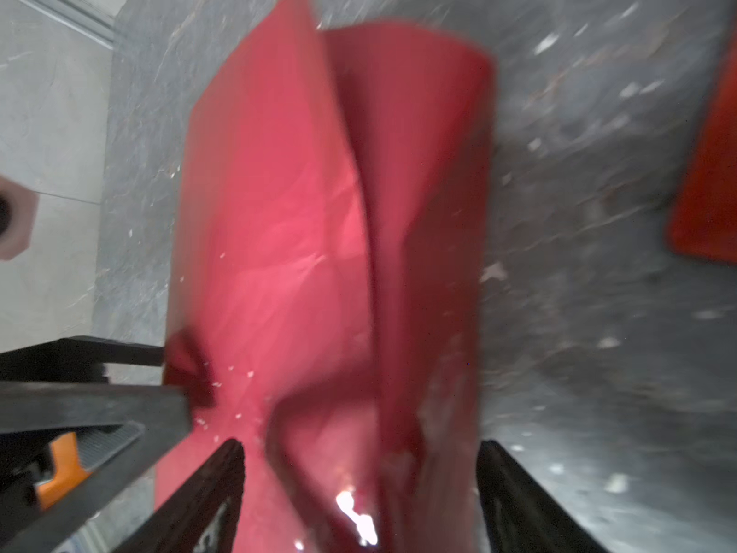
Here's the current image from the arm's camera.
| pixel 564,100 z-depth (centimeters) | 12 |
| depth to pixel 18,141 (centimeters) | 47 |
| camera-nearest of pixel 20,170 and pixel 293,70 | pixel 293,70 |
